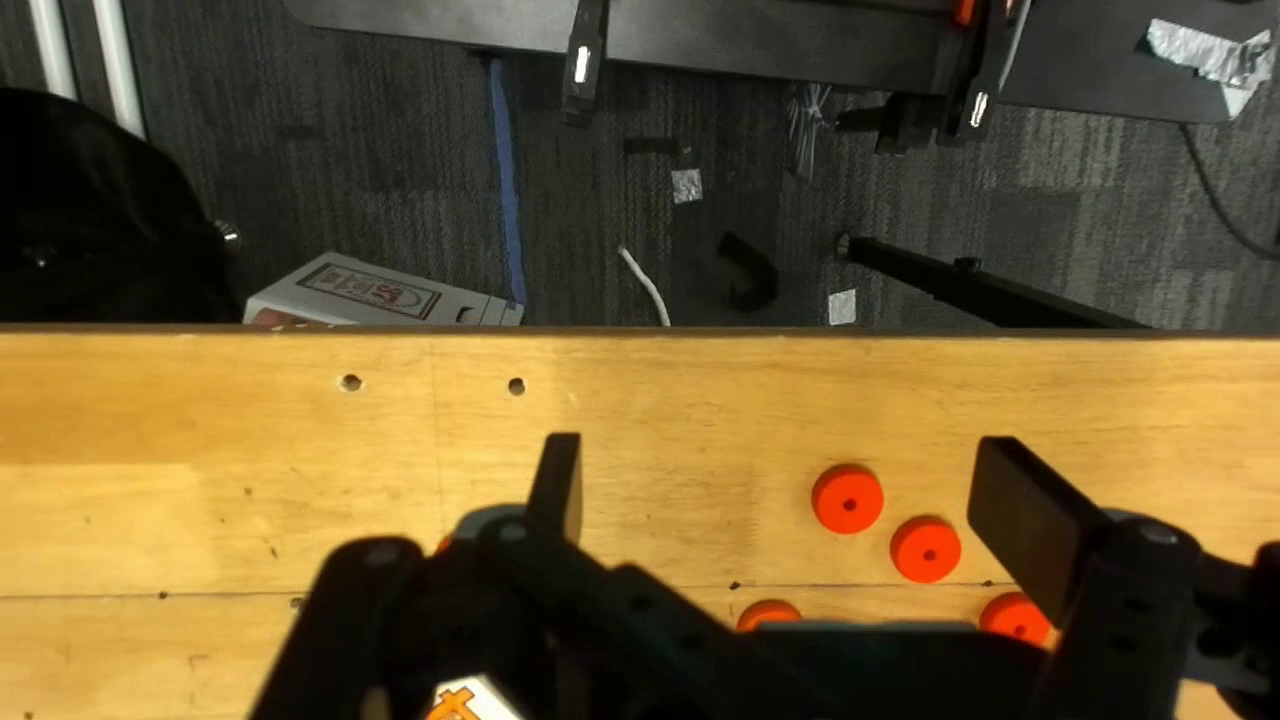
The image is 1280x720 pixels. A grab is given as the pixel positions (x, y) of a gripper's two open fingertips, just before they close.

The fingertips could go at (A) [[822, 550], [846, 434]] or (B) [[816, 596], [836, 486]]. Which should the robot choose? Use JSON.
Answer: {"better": "A", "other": "finger_hits_object"}

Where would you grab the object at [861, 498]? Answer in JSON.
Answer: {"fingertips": [[798, 523], [891, 465]]}

